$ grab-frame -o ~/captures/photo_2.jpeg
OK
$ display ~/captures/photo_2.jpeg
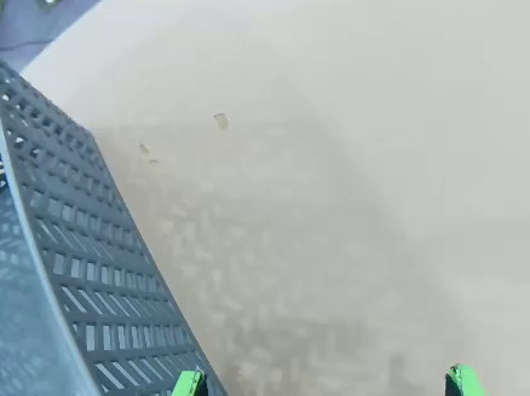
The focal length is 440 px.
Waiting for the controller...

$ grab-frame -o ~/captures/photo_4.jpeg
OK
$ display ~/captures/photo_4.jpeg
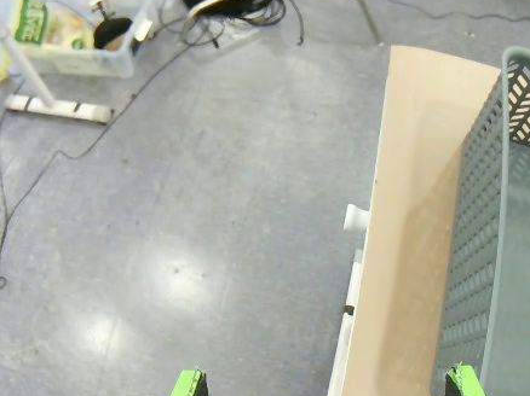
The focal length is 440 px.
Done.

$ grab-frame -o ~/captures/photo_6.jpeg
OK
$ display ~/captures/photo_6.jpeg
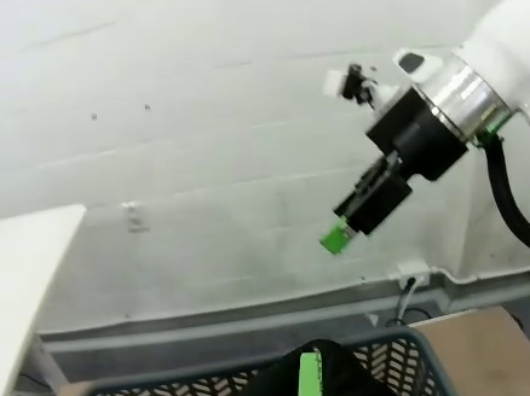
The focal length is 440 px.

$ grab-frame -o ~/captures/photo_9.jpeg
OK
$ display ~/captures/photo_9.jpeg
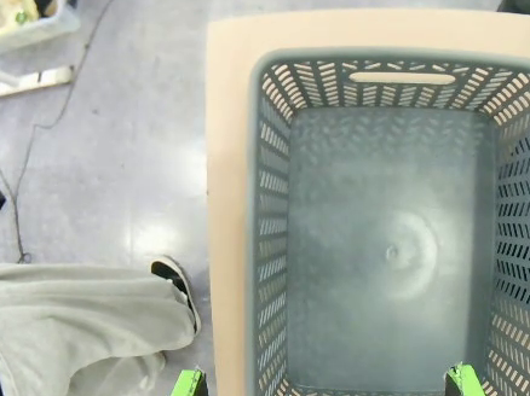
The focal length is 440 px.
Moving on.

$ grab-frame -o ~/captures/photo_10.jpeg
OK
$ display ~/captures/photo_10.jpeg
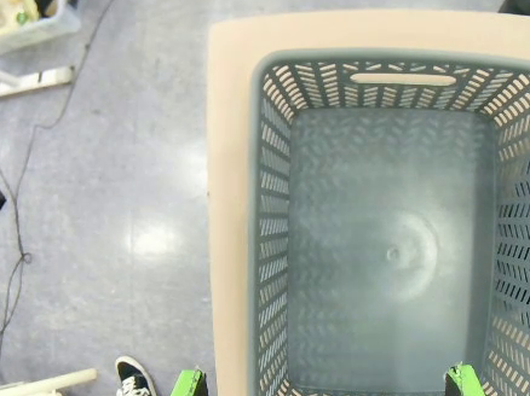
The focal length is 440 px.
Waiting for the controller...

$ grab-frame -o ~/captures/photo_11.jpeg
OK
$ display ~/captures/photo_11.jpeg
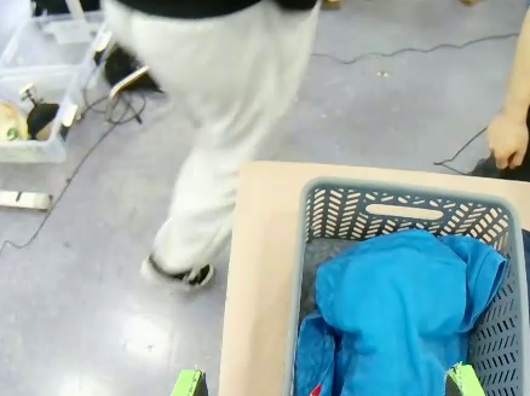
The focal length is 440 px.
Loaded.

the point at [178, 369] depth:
123 centimeters.
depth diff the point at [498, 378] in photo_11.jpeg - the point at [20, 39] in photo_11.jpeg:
-147 centimeters.
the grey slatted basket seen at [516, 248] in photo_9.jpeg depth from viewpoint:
33 centimeters.
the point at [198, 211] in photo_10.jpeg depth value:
132 centimeters.
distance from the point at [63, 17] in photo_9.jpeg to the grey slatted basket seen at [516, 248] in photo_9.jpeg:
157 centimeters.
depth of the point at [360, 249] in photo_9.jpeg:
40 centimeters.
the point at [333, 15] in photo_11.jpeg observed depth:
195 centimeters.
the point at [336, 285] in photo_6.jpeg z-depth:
173 centimeters.
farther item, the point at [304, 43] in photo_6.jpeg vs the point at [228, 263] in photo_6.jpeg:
The point at [228, 263] in photo_6.jpeg.
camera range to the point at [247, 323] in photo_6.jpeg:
175 centimeters.
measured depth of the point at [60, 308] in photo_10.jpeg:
142 centimeters.
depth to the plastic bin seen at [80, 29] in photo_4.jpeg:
161 centimeters.
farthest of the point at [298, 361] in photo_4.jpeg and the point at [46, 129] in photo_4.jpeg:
The point at [46, 129] in photo_4.jpeg.
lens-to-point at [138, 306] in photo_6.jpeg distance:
171 centimeters.
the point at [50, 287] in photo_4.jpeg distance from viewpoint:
124 centimeters.
